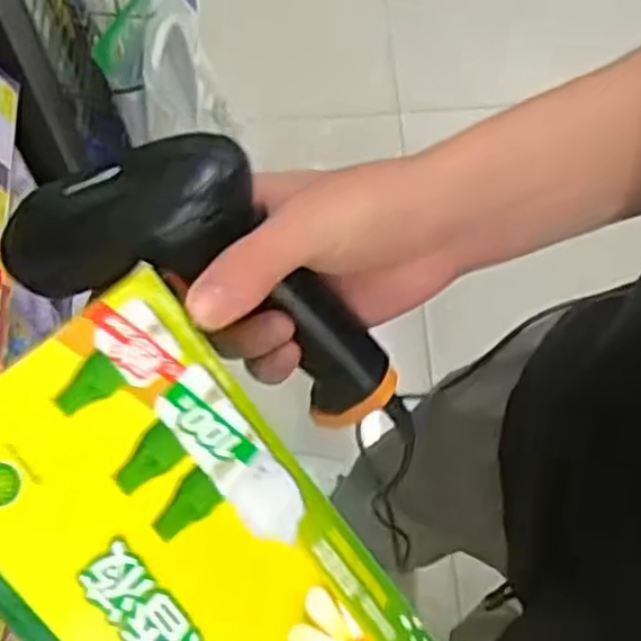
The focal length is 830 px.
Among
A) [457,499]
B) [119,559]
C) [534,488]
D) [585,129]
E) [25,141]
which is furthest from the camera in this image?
[25,141]

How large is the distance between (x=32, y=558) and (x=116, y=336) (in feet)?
0.250

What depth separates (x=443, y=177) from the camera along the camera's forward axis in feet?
1.115

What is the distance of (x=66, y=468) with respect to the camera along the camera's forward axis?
9.83 inches

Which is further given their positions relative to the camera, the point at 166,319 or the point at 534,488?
the point at 534,488

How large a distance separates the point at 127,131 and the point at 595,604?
91.1cm

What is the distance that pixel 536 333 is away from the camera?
61.2 cm

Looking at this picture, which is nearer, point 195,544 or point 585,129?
point 195,544

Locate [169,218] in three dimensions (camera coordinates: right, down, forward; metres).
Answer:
(-0.056, -0.037, 0.304)

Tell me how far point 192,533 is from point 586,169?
22.0cm

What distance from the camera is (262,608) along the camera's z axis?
0.913ft

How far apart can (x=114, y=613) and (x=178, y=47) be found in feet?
3.580

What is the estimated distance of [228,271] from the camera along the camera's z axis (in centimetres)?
29.8

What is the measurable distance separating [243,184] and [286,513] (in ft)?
0.418

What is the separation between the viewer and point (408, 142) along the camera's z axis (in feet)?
5.942

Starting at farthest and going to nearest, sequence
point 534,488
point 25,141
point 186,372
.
point 25,141 → point 534,488 → point 186,372

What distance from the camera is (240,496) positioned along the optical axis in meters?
0.283

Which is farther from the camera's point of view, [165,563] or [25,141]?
[25,141]

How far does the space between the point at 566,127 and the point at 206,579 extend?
0.758ft

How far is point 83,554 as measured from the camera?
24.7cm

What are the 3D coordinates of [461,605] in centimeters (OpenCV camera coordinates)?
(22.0, 44.8, 127.8)

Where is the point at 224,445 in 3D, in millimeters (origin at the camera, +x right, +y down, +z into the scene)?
(-34, 44, 286)

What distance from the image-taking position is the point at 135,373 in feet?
0.896
